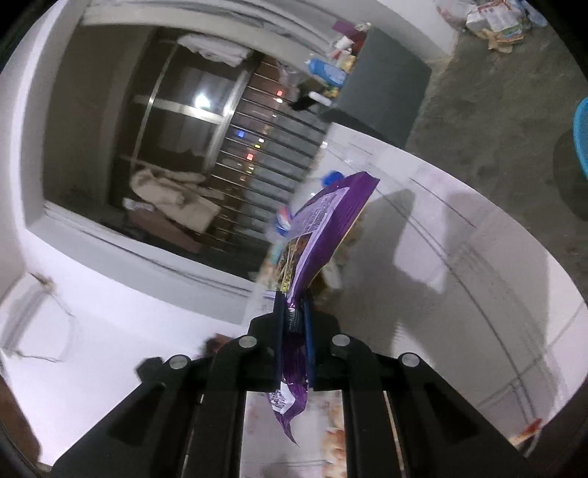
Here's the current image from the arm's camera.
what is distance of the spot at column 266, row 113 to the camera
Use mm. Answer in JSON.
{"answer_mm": 2119}

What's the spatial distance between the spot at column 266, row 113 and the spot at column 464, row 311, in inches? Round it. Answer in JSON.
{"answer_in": 98}

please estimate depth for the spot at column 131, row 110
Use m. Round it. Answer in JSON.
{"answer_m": 1.90}

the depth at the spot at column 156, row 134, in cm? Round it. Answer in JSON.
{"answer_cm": 214}

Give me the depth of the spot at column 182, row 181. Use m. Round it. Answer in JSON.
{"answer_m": 2.14}

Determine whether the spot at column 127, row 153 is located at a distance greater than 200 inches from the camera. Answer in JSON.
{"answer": false}

